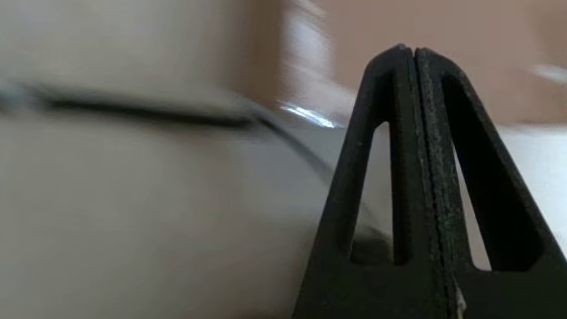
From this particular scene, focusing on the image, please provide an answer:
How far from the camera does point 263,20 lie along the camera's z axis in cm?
66.3

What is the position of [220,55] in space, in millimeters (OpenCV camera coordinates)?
(-66, -111, 697)

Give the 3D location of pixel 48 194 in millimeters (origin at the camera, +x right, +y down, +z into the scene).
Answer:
(-228, 32, 678)

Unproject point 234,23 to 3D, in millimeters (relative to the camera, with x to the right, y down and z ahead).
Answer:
(-51, -144, 693)

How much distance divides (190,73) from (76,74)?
0.110 m

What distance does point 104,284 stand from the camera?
2.369 feet

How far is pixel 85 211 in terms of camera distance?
695 millimetres

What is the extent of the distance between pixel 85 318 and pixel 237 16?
1.153 feet

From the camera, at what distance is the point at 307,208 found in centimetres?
77.7

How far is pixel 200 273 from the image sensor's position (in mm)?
756

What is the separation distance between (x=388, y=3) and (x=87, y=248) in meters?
0.393

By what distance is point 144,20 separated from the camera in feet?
2.170

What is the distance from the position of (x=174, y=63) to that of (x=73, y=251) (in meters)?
0.216

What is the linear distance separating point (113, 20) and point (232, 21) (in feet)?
0.390

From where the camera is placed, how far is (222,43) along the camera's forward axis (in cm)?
69.4

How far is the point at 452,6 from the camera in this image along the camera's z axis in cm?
60.7

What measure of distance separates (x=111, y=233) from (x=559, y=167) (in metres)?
0.609

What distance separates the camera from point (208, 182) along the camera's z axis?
73.0 centimetres
